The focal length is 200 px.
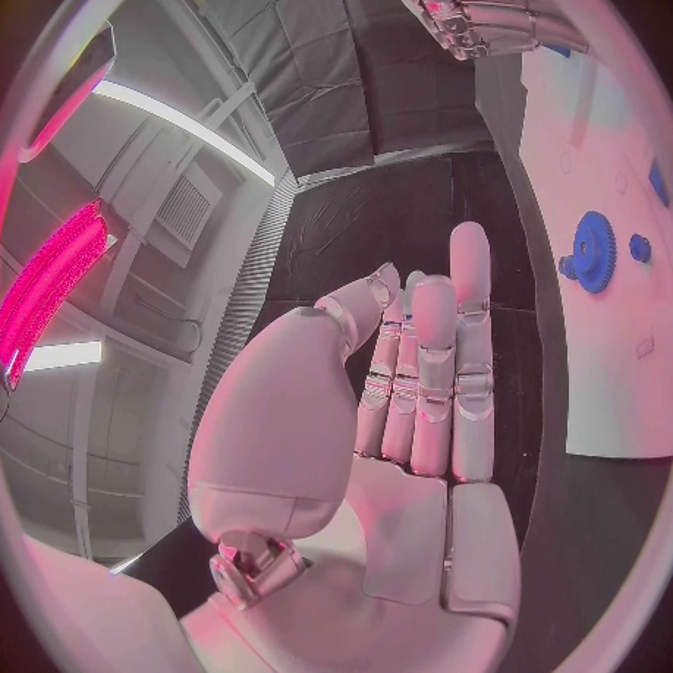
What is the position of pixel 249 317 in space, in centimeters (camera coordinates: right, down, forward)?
(-62.1, -11.1, 136.1)

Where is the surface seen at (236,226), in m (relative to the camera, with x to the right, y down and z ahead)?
(-1.067, -0.942, 1.875)

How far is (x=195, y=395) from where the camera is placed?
1486 millimetres

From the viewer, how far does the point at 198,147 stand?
54.77 inches

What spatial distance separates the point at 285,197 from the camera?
1600mm

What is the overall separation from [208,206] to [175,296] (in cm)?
87.8

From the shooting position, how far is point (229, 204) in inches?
78.39

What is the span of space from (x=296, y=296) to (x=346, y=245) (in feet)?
1.231

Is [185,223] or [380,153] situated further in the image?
[185,223]

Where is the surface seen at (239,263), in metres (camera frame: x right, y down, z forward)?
(-0.887, -0.540, 1.672)

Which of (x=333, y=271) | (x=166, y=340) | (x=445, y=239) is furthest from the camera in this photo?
(x=166, y=340)

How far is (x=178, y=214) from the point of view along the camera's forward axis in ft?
4.961

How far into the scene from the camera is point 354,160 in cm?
114.6

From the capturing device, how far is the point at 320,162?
1.206 m

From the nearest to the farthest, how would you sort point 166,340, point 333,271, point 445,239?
point 445,239
point 333,271
point 166,340

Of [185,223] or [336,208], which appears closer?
[336,208]

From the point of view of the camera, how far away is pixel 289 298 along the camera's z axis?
119.5 cm

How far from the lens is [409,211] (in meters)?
0.947

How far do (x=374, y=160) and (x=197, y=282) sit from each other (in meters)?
1.909

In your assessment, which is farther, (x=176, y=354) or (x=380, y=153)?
(x=176, y=354)

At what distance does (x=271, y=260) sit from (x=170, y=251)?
4.059ft

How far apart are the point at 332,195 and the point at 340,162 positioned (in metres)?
0.202

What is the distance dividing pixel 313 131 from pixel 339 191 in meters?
0.376
